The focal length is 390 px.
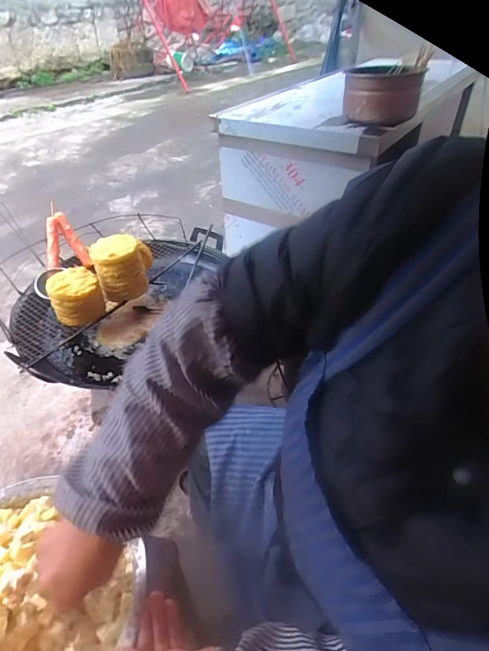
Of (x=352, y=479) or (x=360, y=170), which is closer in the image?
(x=352, y=479)

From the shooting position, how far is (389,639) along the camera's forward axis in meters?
0.24

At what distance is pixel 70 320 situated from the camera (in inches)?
34.64

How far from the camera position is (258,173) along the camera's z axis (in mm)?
1498

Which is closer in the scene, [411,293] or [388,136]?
[411,293]

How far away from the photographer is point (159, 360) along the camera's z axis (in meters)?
0.39

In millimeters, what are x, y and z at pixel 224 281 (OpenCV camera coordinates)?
(-18, -41, 359)

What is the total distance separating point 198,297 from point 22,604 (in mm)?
388

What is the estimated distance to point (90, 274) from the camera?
2.922 feet

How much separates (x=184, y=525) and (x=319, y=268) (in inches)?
40.13

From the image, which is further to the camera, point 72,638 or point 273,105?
point 273,105

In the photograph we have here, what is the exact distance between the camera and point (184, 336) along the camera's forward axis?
0.36 meters

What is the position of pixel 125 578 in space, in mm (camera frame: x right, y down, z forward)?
(-144, 306, 472)

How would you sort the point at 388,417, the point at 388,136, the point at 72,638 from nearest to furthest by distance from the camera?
the point at 388,417 < the point at 72,638 < the point at 388,136

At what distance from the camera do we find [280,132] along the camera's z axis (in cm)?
136.4

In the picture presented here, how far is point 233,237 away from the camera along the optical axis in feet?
5.66

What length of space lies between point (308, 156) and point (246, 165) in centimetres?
27.9

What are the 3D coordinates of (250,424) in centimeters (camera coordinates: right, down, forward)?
(1.1, 18.6, 73.2)

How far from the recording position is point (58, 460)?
1262 mm

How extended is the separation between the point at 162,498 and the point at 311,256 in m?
0.29

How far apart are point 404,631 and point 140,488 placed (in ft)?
0.81

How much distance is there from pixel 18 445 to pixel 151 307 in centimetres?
72.5

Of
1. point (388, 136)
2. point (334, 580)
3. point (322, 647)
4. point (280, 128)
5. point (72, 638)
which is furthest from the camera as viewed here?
point (280, 128)
